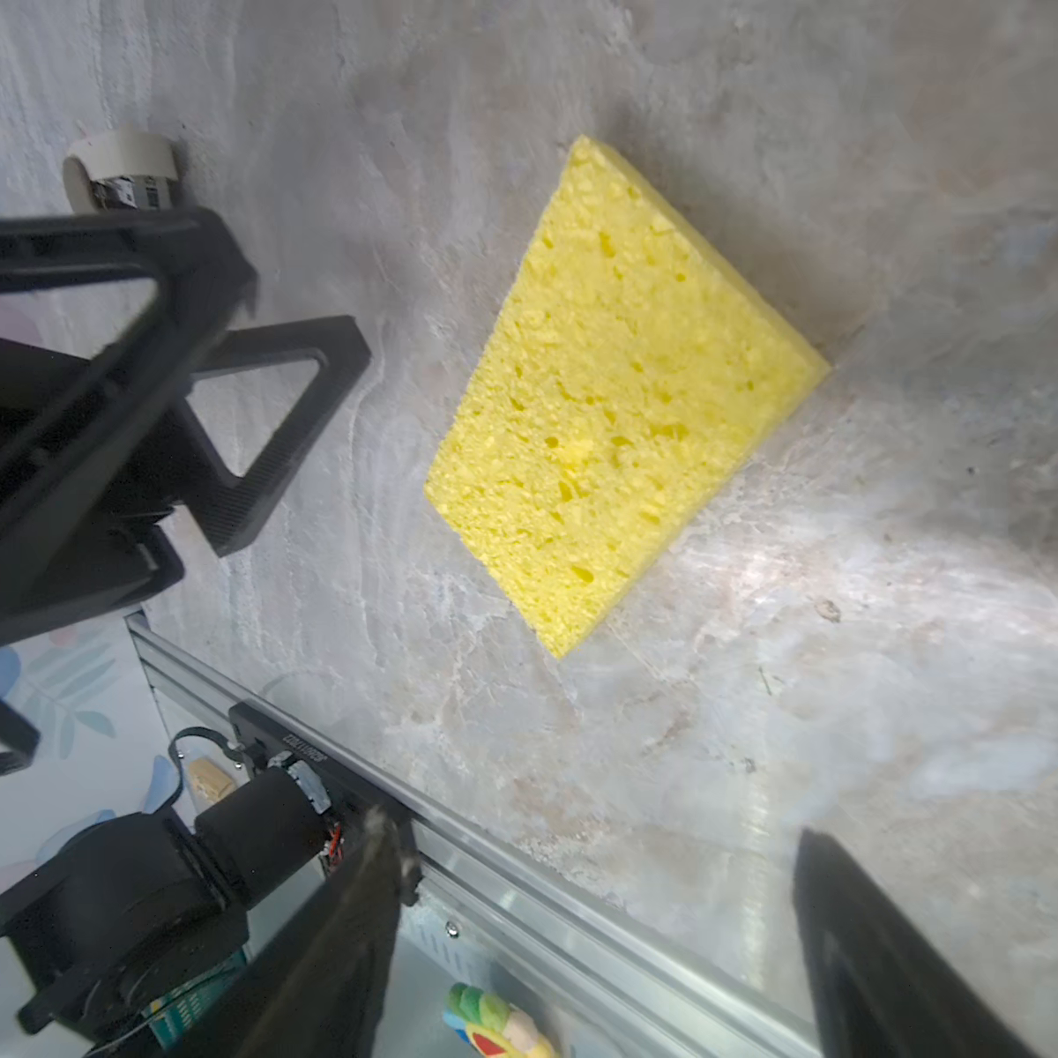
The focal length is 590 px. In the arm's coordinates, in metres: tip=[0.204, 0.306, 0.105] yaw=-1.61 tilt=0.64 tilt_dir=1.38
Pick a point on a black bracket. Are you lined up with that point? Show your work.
Black bracket: pixel (294, 751)
Going straight down, the gripper lands at: (785, 617)
Gap right in the image ≈ -0.304 m
Gap up in the image ≈ -0.190 m
Image right, in the arm's axes = (cos(yaw), sin(yaw)) = (cos(-1.61), sin(-1.61)) = (-0.039, -0.999)
Image up, in the arm's axes = (-sin(yaw), cos(yaw)) = (0.999, -0.039)
Move = gap right × image right + gap up × image up = -0.304 × (-0.039, -0.999) + (-0.190) × (0.999, -0.039) = (-0.178, 0.311) m
Goal = tip + move = (0.204, 0.306) + (-0.178, 0.311) = (0.026, 0.617) m
Distance to move = √((-0.178)² + 0.311²) = 0.358 m
Lined up (within 0.02 m)? 0.358 ≥ 0.02, so no
